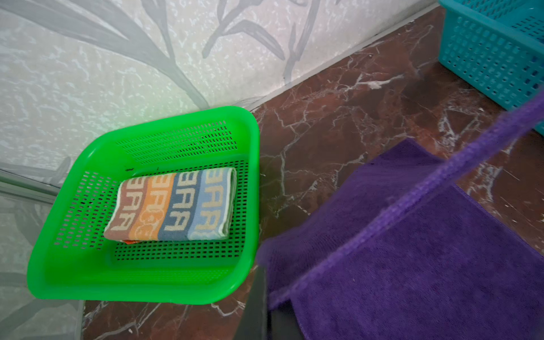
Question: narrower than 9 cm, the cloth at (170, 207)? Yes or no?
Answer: No.

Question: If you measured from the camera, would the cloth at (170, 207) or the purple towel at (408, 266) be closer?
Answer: The purple towel.

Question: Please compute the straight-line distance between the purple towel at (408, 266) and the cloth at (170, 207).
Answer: About 39.0 cm.

